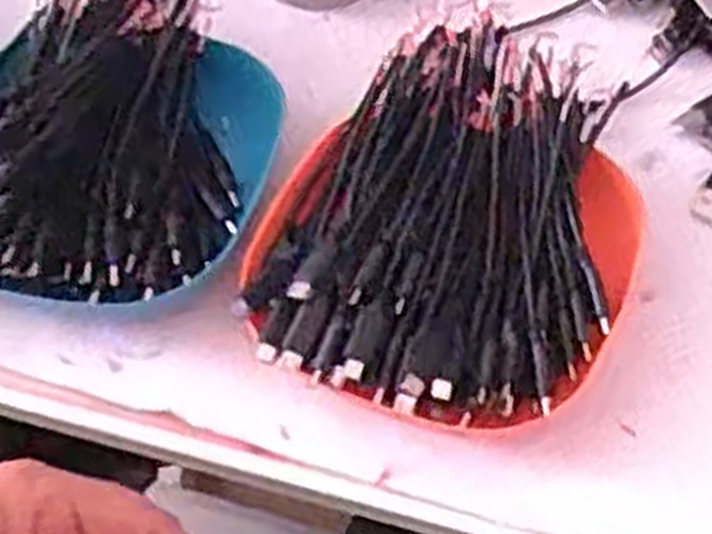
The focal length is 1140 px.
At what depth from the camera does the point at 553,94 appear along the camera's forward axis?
455 mm

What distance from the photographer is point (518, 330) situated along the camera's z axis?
410mm

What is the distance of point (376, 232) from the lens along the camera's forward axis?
41.3 centimetres

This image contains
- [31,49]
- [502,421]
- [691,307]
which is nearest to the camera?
[502,421]

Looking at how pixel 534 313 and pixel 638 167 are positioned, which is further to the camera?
pixel 638 167

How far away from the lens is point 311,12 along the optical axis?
0.551 m

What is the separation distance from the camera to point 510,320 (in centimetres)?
41.1

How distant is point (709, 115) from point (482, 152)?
4.56 inches

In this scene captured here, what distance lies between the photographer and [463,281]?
0.415 meters

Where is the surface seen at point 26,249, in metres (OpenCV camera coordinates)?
(-0.120, -0.006, 0.429)

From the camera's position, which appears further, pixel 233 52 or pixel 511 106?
pixel 233 52

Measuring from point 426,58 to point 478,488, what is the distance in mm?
174

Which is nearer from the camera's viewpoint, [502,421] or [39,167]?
[502,421]

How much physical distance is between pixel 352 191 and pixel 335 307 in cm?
5.1

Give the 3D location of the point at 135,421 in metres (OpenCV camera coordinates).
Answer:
(-0.081, 0.057, 0.430)

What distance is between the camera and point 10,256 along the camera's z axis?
0.429m

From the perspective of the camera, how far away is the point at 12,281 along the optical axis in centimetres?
43.0

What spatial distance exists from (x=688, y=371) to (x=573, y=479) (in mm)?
69

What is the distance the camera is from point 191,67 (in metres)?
0.494

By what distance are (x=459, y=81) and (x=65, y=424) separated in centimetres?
20.1

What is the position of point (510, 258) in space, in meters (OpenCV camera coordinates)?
(0.058, -0.003, 0.422)

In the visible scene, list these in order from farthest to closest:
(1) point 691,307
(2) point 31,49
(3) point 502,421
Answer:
(2) point 31,49 > (1) point 691,307 > (3) point 502,421

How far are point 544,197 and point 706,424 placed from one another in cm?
10.5
